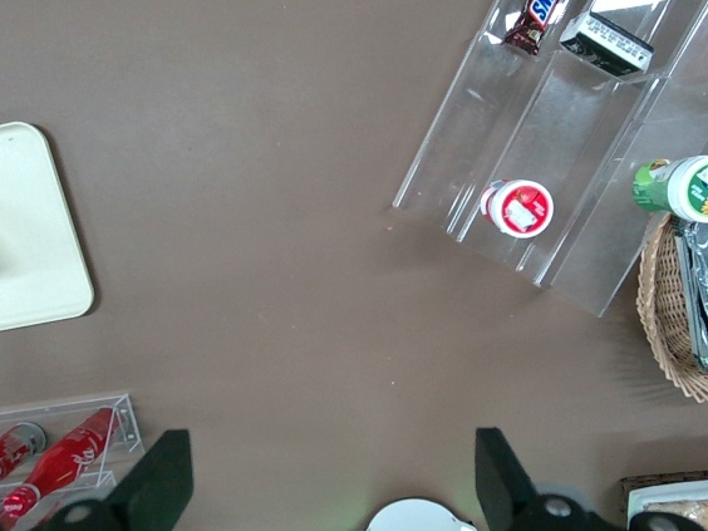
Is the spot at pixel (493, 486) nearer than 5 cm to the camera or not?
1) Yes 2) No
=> 2) No
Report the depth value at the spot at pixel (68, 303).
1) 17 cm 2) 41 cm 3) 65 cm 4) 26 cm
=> 3) 65 cm
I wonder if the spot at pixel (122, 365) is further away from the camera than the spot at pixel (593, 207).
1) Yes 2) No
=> 1) Yes
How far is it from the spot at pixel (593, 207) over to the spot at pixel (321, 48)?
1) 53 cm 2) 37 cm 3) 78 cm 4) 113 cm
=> 2) 37 cm
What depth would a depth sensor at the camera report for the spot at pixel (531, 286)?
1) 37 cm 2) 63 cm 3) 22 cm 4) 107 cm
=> 2) 63 cm
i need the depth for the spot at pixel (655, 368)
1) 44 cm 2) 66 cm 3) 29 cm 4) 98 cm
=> 2) 66 cm
